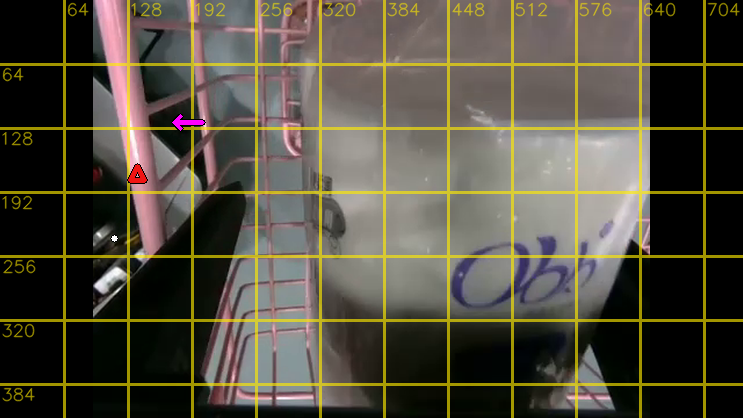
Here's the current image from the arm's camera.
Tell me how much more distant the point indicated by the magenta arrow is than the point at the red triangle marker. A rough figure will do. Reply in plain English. The point indicated by the magenta arrow is more remote from the camera than the point at the red triangle marker by 567 millimetres.
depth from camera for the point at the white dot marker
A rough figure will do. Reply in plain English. The range from the camera to the point at the white dot marker is 681 millimetres.
